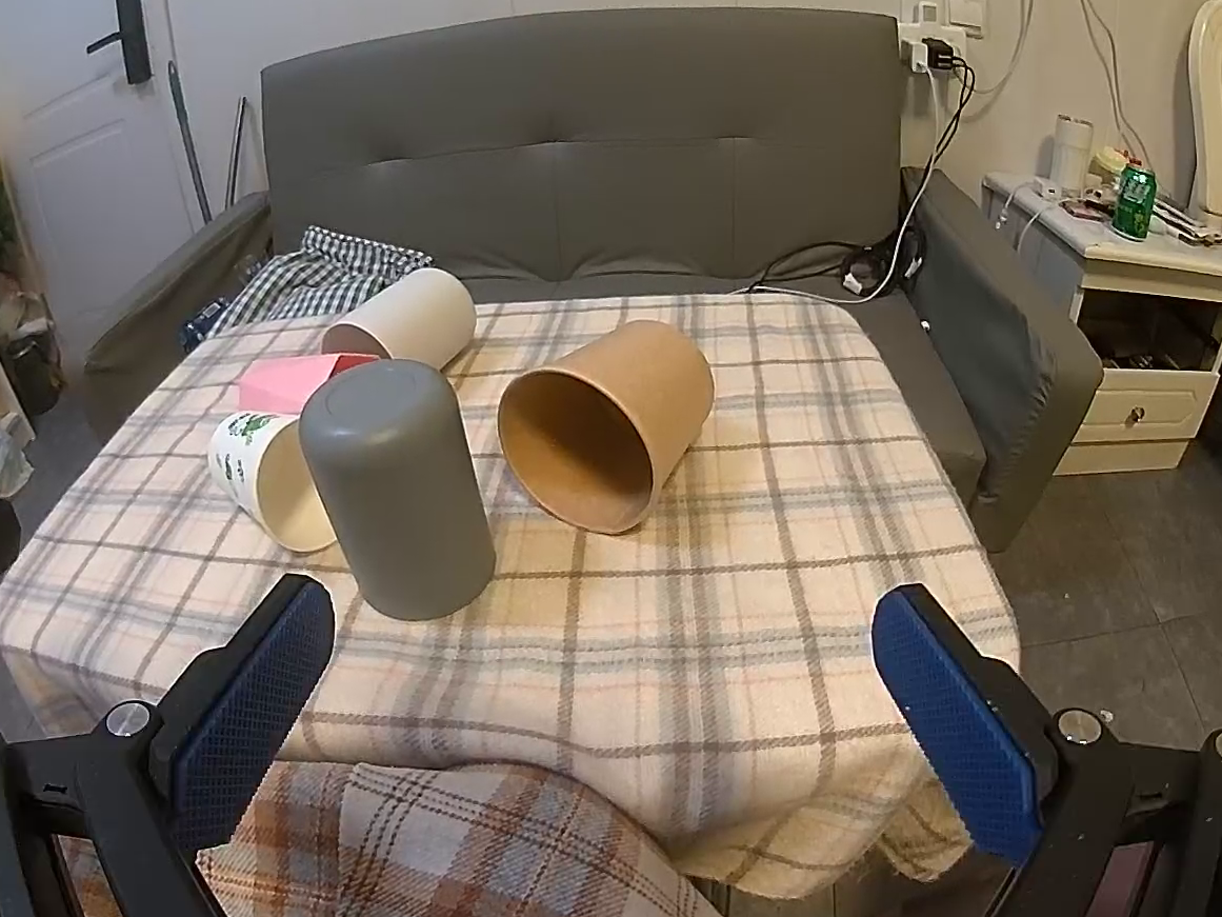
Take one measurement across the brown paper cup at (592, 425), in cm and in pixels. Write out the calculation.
Physical size ≈ 11.5 cm
Edge pixels: (541, 505), (659, 322)
Size in pixels = √((659 − 541)² + (505 − 322)²) = 218 px
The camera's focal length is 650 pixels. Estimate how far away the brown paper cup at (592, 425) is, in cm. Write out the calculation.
Distance = focal length × physical size / size in pixels = 650 × 11.5 / 218 = 34.3 cm
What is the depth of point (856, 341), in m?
0.464
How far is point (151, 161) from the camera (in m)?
1.233
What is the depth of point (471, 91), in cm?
100.5
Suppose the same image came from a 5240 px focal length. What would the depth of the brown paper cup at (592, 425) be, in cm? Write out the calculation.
Distance = focal length × physical size / size in pixels = 5240 × 11.5 / 218 = 276.4 cm
